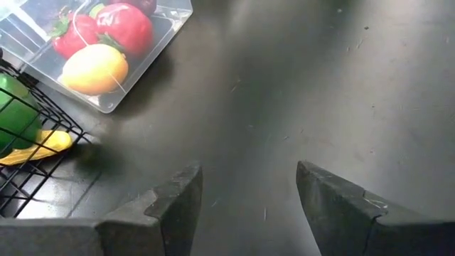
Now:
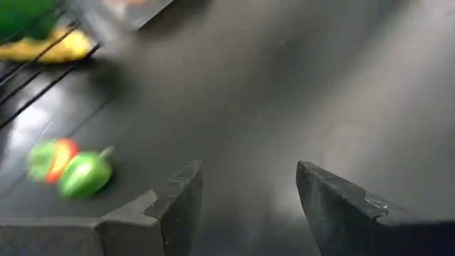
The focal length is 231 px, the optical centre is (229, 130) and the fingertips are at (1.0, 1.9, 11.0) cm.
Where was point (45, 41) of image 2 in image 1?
[32, 146]
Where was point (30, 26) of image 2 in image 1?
[18, 137]
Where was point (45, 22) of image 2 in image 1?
[31, 129]
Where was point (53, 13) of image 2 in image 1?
[37, 120]
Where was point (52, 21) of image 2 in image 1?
[37, 127]
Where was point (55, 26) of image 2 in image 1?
[41, 130]
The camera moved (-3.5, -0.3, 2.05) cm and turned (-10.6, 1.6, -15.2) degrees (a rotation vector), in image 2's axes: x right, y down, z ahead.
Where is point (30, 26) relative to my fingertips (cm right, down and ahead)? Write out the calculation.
Match in image 1: (18, 137)
Lens distortion: small
Without the rotation = (18, 137) rotated by (10.6, -1.6, 15.2) degrees = (10, 34)
Disparity in x = 10 - 30 = -20 px
Pixels from centre = 10 - 229 = -219 px
Depth = (focal length · move right - pixels from centre · move ahead) / disparity = (231 · (-3.5) - (-219) · 2.05) / (-20) = (-808.5 - (-448.95)) / (-20) = -359.55 / (-20) = 18.0 cm
Right of the camera ≈ -15.7 cm
Down from the camera ≈ -8.1 cm
From the fingertips = (right, down, depth) - fingertips = (-15.7, -8.1, 18.0) - (1.0, 1.9, 11.0) = (-16.7, -10.0, 7.0) cm
Between the fingers? no
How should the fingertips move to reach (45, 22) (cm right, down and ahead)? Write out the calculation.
Match in image 1: (31, 129)
Lens distortion: small, but the shift is too small to rely on once the turn is undone
Depth by eye ≈ 18.8 cm
Right of the camera ≈ -15.2 cm
Down from the camera ≈ -8.9 cm
From the fingertips = (right, down, depth) - fingertips = (-15.2, -8.9, 18.8) - (1.0, 1.9, 11.0) = (-16.2, -10.8, 7.8) cm
Between the fingers? no
